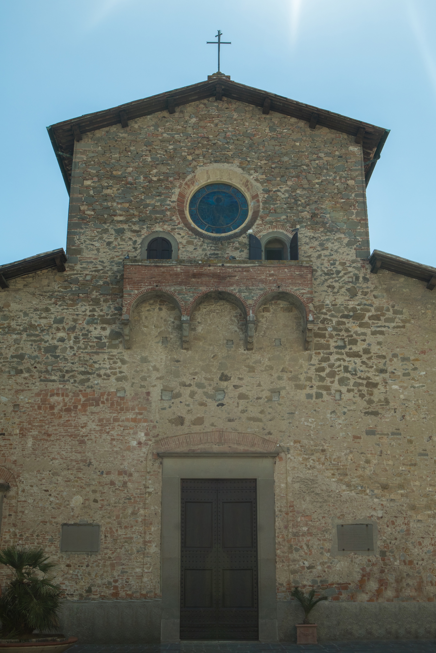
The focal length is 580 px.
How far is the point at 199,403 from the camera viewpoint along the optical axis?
35.1 ft

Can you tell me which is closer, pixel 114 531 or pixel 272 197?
pixel 114 531

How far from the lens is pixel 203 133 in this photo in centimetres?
1251

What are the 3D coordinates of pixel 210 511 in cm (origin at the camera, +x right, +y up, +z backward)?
(-13, -329, -1024)

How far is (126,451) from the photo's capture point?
34.0ft

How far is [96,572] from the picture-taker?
32.2 feet

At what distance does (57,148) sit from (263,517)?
8.76 meters

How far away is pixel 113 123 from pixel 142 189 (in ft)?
5.66

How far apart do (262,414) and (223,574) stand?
2.82 m

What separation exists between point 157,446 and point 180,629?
3024mm

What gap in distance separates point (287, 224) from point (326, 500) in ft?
17.9

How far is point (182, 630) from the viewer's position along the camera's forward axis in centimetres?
962

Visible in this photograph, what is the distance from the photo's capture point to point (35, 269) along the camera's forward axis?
11.3 metres

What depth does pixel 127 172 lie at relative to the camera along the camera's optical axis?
12.1 m

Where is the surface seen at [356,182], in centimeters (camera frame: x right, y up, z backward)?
(293, 303, -1217)

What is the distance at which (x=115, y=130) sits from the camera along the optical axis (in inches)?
490

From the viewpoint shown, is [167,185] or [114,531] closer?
[114,531]

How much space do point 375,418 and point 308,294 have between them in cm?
261

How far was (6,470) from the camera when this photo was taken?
10.2 m

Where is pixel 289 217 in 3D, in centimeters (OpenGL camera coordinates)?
(148, 224, -1188)

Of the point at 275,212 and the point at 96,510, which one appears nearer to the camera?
the point at 96,510
